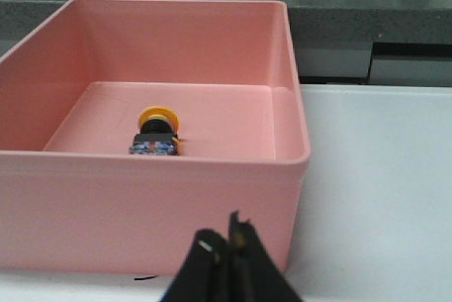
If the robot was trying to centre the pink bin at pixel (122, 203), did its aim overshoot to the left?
No
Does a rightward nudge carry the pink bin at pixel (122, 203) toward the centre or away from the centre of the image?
Toward the centre
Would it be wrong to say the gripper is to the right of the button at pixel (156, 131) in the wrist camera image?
No
